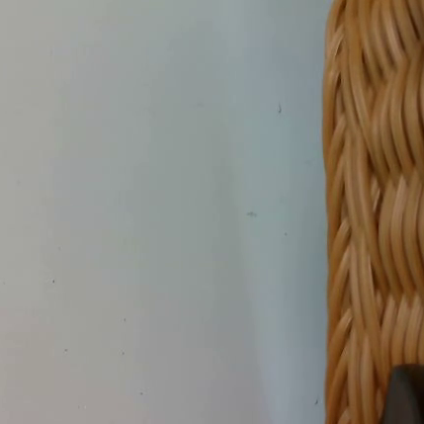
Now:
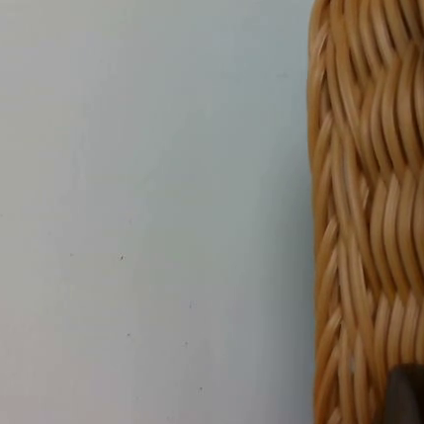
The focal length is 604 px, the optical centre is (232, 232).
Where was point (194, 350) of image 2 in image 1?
[132, 360]
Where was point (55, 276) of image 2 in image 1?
out of view
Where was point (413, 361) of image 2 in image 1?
moved
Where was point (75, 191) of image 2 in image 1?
[4, 227]
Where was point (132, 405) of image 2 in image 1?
[75, 415]
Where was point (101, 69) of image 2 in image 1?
[20, 117]
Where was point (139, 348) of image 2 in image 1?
[78, 362]
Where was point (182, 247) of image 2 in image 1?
[112, 268]
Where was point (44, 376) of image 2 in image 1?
out of view
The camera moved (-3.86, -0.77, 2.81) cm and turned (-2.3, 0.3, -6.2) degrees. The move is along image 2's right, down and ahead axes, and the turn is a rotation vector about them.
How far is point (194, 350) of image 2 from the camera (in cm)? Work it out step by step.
In image 1: (132, 360)
Lens distortion: small
Without the rotation = (132, 360) rotated by (2.3, -0.3, 6.2) degrees = (118, 323)
Parallax in x = 118 - 194 = -76 px
Pixels from centre = 118 - 232 = -114 px
Depth = (focal length * move right - pixels from centre * move ahead) / parallax = (604 * (-3.86) - (-114) * 2.81) / (-76) = (-2331.44 - (-320.34)) / (-76) = -2011.1 / (-76) = 26.5 cm
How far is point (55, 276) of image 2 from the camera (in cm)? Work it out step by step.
In image 1: out of view, so can't triangulate
Estimated depth: about 22.9 cm
